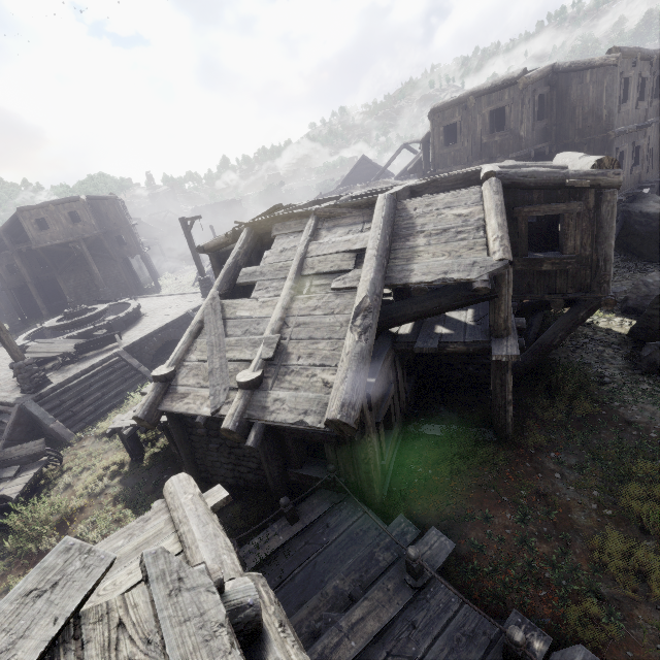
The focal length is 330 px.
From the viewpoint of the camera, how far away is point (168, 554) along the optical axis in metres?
2.45

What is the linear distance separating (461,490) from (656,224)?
52.7ft

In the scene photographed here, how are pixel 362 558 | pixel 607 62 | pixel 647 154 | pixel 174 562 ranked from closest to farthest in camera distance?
1. pixel 174 562
2. pixel 362 558
3. pixel 607 62
4. pixel 647 154

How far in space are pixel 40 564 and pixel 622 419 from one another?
34.3ft

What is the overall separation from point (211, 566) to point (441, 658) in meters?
4.02

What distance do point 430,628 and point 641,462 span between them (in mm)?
5425

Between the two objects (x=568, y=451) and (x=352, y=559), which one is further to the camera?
(x=568, y=451)

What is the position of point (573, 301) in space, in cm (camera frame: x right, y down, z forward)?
(625, -73, 846)

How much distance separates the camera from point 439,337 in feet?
24.5

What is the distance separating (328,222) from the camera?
29.9 feet

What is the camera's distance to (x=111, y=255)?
30.9 metres

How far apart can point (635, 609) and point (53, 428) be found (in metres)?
15.6

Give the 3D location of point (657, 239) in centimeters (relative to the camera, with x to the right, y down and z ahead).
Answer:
(1485, -409, 1497)

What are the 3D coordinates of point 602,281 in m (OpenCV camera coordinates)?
(6.36, -1.14, 7.70)

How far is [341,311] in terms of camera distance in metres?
6.95

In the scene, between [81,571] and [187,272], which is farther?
[187,272]

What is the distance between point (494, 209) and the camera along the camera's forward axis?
22.7ft

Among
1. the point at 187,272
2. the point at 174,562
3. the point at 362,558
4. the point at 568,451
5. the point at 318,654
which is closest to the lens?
the point at 174,562

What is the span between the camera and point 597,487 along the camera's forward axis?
21.2 feet

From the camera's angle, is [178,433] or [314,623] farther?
[178,433]

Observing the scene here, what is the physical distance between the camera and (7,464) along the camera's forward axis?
9.75 metres

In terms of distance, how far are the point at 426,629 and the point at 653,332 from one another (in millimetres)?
10523

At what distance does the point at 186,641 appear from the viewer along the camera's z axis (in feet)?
6.55
